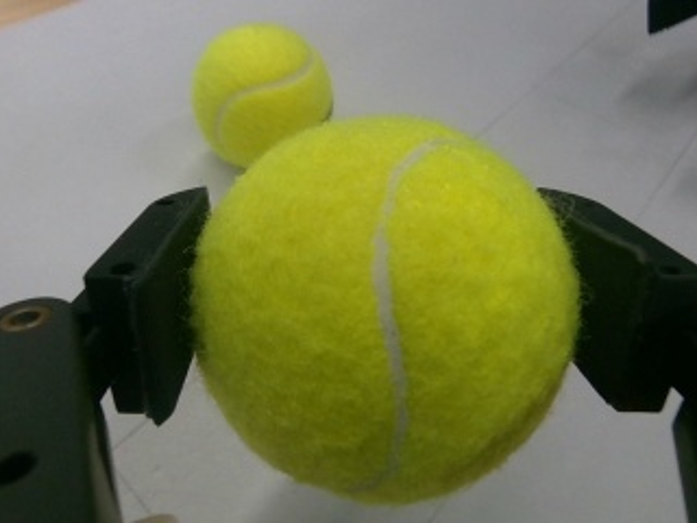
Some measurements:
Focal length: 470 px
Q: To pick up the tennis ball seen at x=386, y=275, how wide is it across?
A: Close to 2.6 in.
